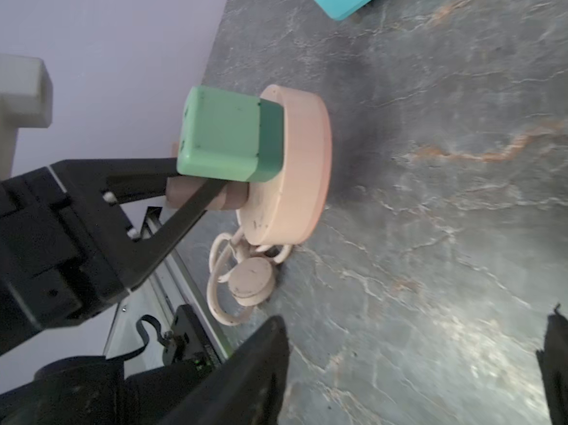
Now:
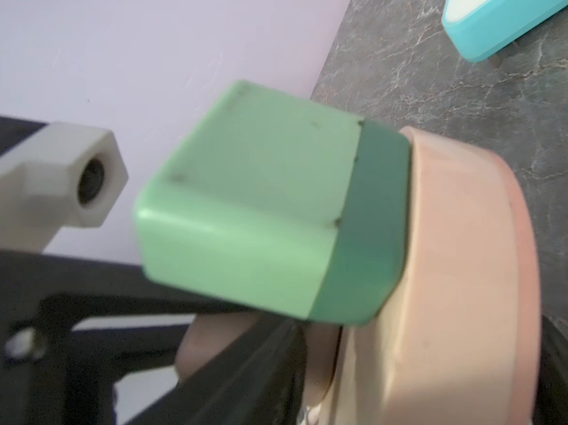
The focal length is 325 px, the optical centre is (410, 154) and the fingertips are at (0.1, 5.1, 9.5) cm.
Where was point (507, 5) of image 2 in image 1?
out of view
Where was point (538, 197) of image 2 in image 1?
[374, 119]
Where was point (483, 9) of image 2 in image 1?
out of view
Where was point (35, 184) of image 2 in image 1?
[12, 107]
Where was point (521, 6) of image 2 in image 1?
out of view
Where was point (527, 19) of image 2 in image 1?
out of view
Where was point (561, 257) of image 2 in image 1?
[382, 154]
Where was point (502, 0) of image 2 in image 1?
out of view
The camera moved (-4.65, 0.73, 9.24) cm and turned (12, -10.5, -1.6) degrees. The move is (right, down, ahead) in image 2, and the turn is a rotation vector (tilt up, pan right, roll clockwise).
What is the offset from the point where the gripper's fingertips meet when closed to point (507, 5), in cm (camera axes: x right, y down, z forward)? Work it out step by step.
Match in image 1: out of view, so can't triangulate
Depth ~ 17.3 cm
Right of the camera ~ 5.1 cm
Down from the camera ~ -7.4 cm
From the fingertips = (right, down, depth) - fingertips = (5.1, -7.4, 17.3) - (0.1, 5.1, 9.5) = (5.0, -12.5, 7.8) cm
Would the fingertips close on that exact spot? no
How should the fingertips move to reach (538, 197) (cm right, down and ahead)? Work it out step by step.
Match in image 1: (374, 119)
Lens distortion: small
With the camera's turn undone = (374, 119) rotated by (-12, 10.5, 1.6) degrees = (434, 187)
Parallax in x = 434 - 538 = -104 px
Pixels from centre = 434 - 410 = 24 px
Depth = (focal length * move right - pixels from centre * move ahead) / parallax = (325 * (-4.65) - 24 * 9.24) / (-104) = (-1511.25 - 221.76) / (-104) = -1733.01 / (-104) = 16.7 cm
Right of the camera = (x - centre x) * depth / focal length = (538 - 410) * 16.7 / 325 = 6.6 cm
Down from the camera = (y - centre y) * depth / focal length = (197 - 154) * 16.7 / 325 = 2.2 cm
From the fingertips = (right, down, depth) - fingertips = (6.6, 2.2, 16.7) - (0.1, 5.1, 9.5) = (6.5, -2.9, 7.2) cm
Would the fingertips close on that exact spot? no
